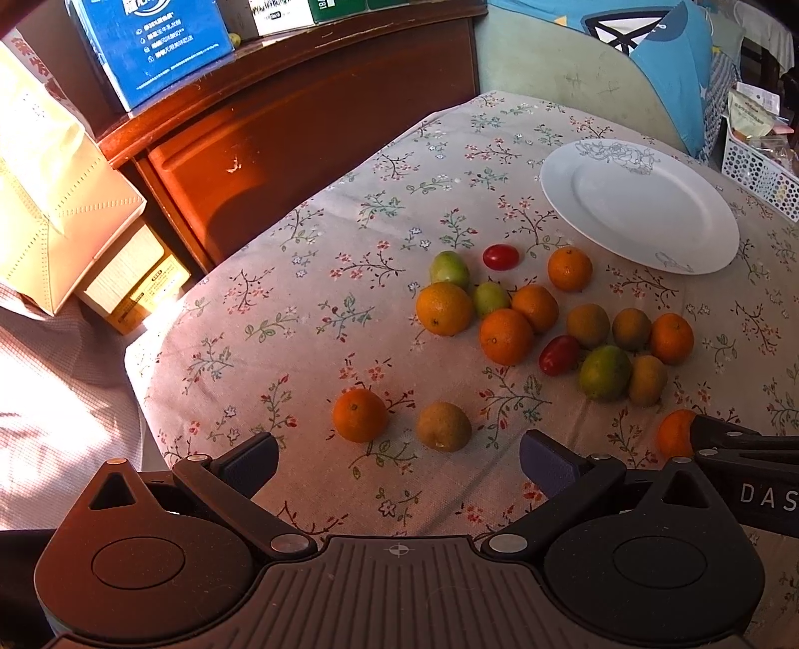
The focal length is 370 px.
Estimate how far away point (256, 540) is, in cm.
6.2
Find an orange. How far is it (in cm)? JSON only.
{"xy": [506, 332], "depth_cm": 20.4}
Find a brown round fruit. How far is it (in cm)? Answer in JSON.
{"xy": [587, 321], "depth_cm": 20.4}
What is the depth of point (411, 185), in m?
0.345
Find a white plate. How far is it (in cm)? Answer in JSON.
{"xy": [636, 201], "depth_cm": 27.8}
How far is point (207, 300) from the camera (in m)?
0.302
